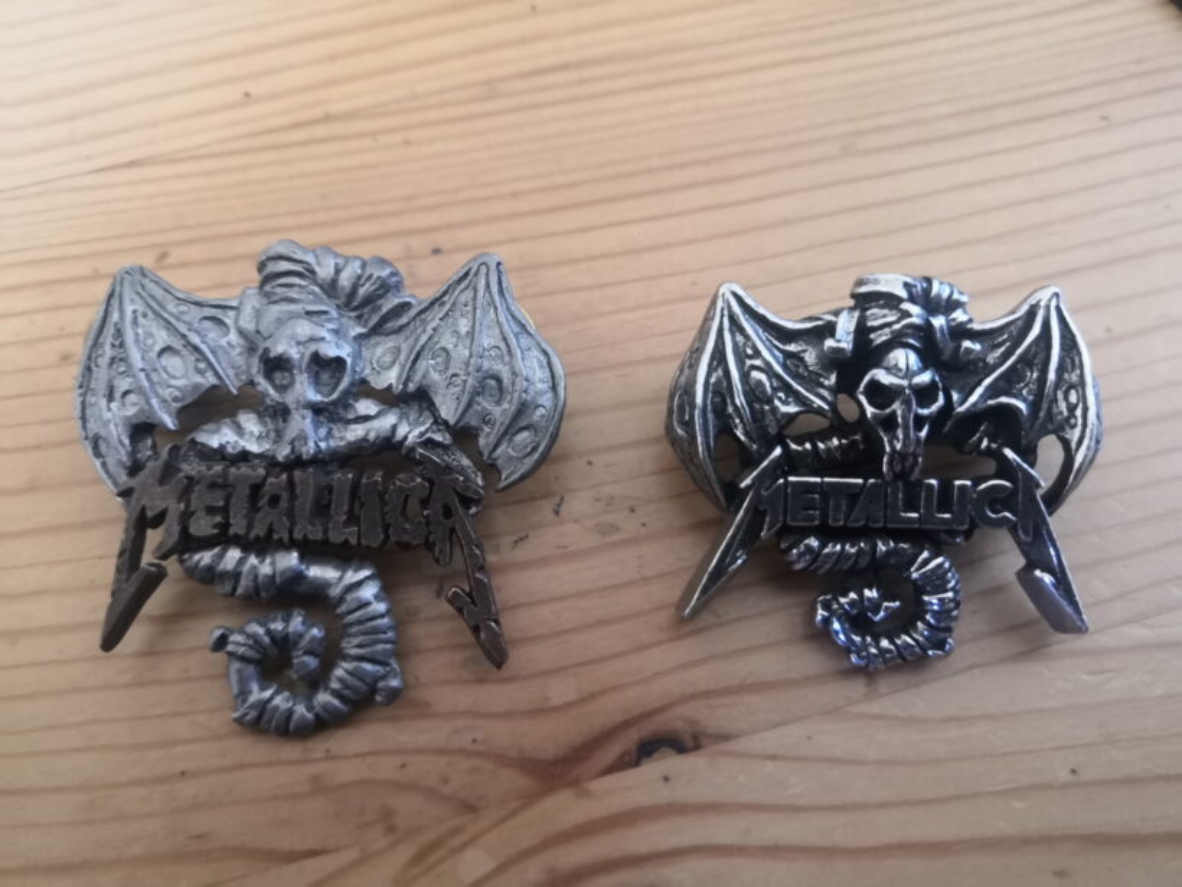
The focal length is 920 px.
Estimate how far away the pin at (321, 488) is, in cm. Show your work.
Endpoints: (287, 240), (287, 736)
Physical size ≈ 5.1 cm
Size in the image = 736 − 240 = 496 px
Depth = focal length × physical size ÷ size in the image = 920 × 5.1 ÷ 496 = 9.5 cm
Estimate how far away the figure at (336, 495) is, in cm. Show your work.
Endpoints: (296, 242), (296, 736)
Physical size ≈ 5.1 cm
Size in the image = 736 − 242 = 494 px
Depth = focal length × physical size ÷ size in the image = 920 × 5.1 ÷ 494 = 9.5 cm
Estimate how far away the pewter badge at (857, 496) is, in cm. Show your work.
Endpoints: (667, 438), (1100, 438)
Physical size ≈ 4.5 cm
Size in the image = 1100 − 667 = 433 px
Depth = focal length × physical size ÷ size in the image = 920 × 4.5 ÷ 433 = 9.6 cm
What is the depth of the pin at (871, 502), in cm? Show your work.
Endpoints: (666, 434), (1100, 434)
Physical size ≈ 4.5 cm
Size in the image = 1100 − 666 = 434 px
Depth = focal length × physical size ÷ size in the image = 920 × 4.5 ÷ 434 = 9.5 cm
